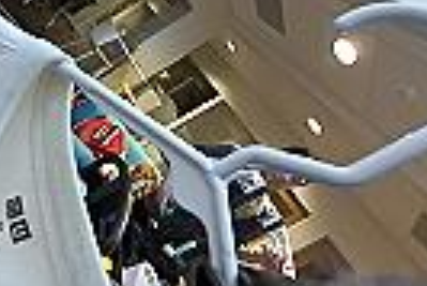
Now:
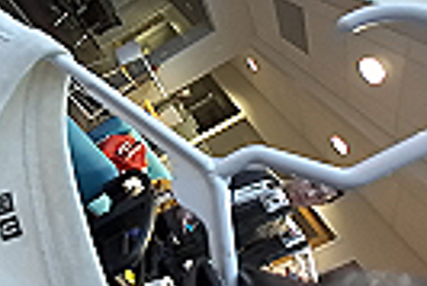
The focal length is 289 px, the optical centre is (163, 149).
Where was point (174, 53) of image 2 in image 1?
[152, 33]
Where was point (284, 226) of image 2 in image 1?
[261, 206]
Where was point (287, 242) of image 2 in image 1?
[263, 223]
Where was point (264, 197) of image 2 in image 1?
[242, 179]
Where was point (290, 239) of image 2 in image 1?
[266, 220]
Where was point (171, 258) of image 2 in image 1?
[150, 242]
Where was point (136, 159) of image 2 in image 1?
[114, 143]
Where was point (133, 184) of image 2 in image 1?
[110, 169]
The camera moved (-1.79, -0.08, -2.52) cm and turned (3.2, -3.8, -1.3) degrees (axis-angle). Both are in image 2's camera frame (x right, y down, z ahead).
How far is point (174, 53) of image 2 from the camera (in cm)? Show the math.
In image 1: (152, 33)
Lens distortion: small
Without the rotation = (152, 33) rotated by (-3.2, 3.8, 1.3) degrees = (174, 51)
Parallax in y = 51 - 53 = -2 px, too small to triangulate
Estimated depth ≈ 405.9 cm
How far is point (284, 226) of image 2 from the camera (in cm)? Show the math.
In image 1: (261, 206)
Lens distortion: small
Without the rotation = (261, 206) rotated by (-3.2, 3.8, 1.3) degrees = (283, 227)
Parallax in x = 283 - 284 = -1 px, too small to triangulate
Estimated depth ≈ 131.9 cm
